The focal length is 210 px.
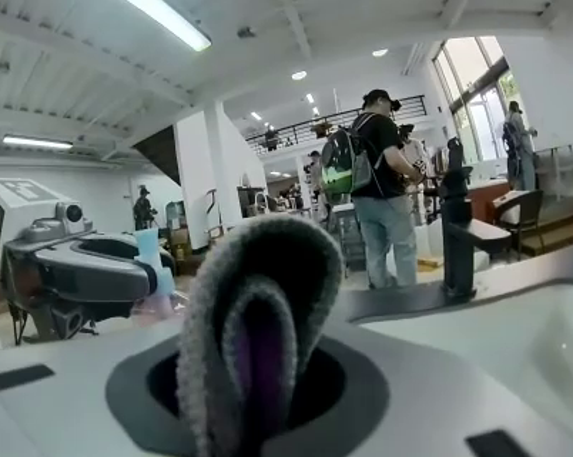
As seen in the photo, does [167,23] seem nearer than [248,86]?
Yes

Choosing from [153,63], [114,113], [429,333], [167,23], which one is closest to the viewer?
[429,333]

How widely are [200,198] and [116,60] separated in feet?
8.34

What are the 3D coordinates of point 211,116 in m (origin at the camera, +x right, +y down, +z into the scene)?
(-1.081, -1.671, 2.787)

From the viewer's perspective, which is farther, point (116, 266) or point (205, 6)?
point (205, 6)

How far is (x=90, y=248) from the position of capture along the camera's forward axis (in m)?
0.15

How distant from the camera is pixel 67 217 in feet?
0.46

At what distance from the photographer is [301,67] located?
2424 mm

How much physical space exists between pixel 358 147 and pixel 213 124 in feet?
7.79

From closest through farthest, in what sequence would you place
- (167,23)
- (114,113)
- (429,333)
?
(429,333) → (167,23) → (114,113)

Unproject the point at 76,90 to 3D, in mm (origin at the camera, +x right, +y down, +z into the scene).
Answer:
(-2770, -1815, 1687)

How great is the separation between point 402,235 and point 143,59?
319.6 cm

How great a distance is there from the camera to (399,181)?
4.210 feet

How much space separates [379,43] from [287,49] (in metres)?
1.22

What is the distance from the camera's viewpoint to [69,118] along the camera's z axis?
7.096ft

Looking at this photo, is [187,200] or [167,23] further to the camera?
[187,200]

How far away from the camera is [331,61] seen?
2364 millimetres

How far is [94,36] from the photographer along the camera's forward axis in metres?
1.11

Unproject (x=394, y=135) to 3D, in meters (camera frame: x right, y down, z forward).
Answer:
(0.682, -0.554, 1.218)

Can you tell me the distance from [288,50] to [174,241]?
3.54 m

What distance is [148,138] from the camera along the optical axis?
11.955 ft

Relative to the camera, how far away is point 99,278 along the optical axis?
0.358 feet

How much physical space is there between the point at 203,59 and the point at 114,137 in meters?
2.45
